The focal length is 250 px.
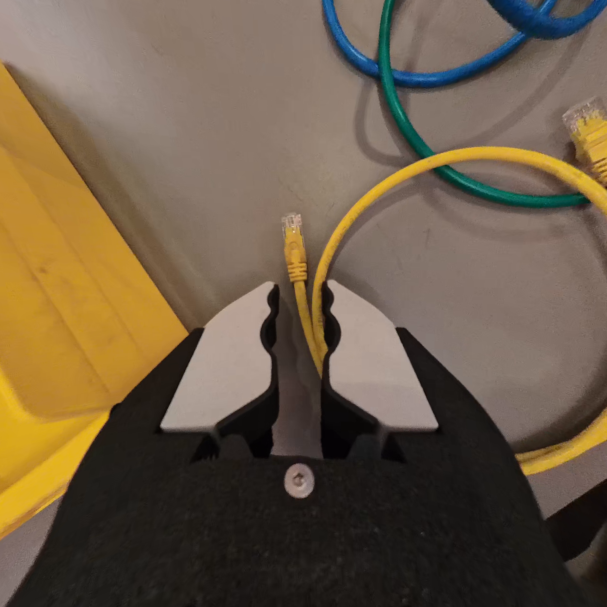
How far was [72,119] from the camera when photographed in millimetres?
178

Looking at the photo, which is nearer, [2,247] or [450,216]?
[2,247]

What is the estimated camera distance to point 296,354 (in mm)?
158

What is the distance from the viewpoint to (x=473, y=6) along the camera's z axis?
14.0cm

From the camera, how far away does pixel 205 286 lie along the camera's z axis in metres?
0.166

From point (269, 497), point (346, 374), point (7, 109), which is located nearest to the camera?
point (269, 497)

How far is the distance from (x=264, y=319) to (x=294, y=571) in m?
0.070

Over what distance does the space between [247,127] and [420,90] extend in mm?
104

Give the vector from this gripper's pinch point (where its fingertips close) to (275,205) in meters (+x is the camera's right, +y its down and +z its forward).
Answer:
(-0.016, -0.051, 0.016)

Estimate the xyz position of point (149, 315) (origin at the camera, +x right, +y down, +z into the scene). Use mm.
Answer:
(-84, 7, 139)

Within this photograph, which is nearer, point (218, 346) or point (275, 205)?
point (218, 346)

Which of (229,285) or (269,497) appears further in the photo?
(229,285)

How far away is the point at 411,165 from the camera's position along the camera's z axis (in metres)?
0.132

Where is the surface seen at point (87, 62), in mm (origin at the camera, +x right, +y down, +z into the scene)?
(-149, -167, 176)

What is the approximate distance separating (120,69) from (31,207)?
13.0cm

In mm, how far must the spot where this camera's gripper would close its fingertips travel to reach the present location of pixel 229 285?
50

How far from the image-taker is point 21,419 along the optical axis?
6.5 centimetres

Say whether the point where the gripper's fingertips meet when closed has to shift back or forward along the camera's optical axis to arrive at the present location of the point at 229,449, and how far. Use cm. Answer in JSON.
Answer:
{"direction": "back", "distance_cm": 8.6}

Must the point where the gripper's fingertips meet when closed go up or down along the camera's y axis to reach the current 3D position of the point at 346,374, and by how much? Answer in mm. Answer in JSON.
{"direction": "down", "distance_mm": 31}

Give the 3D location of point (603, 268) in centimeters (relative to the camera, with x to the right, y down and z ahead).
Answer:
(15.6, -1.8, 13.3)

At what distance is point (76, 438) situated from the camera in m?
0.123

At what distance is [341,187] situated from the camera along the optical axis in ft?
0.501

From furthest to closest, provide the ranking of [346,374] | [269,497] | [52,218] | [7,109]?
[7,109], [52,218], [346,374], [269,497]

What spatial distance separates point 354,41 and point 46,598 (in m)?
0.238

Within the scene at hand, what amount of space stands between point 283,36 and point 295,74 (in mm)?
25

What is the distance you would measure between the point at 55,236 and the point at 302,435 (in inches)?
6.44

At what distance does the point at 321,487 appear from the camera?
4.8cm
